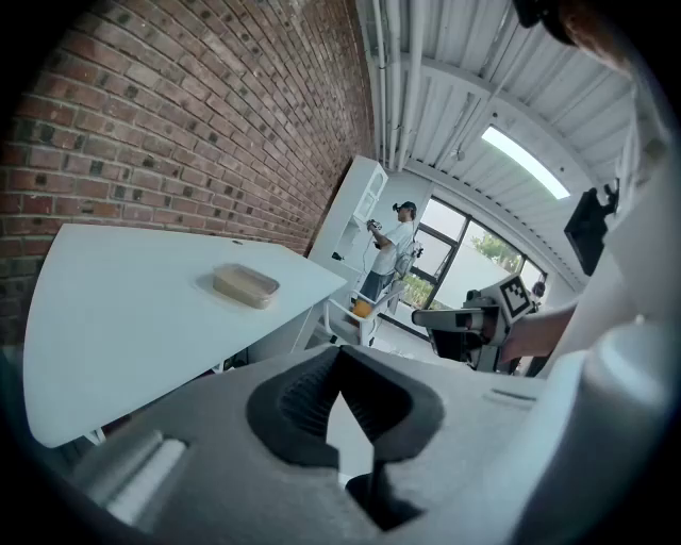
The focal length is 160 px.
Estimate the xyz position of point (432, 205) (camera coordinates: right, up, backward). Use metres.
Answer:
(1.781, 1.274, -2.732)

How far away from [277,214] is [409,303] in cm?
283.1

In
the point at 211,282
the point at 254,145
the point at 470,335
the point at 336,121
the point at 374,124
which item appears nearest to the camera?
the point at 470,335

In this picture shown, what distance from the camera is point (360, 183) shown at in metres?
1.521

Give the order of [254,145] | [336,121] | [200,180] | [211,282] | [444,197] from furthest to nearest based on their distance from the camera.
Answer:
[444,197] > [336,121] > [254,145] > [200,180] > [211,282]

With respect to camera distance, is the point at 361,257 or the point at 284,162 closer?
the point at 284,162

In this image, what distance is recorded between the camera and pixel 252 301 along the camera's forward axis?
34.8cm

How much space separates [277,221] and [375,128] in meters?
1.851

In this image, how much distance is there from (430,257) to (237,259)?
122.02 inches

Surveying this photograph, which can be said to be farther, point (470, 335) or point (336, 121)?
point (336, 121)

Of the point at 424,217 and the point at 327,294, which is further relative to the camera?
the point at 424,217

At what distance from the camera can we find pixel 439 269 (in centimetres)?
280.4

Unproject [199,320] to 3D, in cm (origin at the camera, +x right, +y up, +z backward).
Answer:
(-25.6, -9.0, -23.0)

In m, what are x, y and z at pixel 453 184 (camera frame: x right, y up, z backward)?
(1.969, 1.515, -2.248)

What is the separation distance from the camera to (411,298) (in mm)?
2962

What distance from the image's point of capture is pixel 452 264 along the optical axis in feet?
9.097

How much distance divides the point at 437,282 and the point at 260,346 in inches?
121.47

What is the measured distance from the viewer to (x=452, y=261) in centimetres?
271.4

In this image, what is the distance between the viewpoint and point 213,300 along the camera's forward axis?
297mm

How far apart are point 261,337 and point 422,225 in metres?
3.202

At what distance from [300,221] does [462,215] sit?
10.187 ft

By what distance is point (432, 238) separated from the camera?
2.778m

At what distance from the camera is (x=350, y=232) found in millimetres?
2059
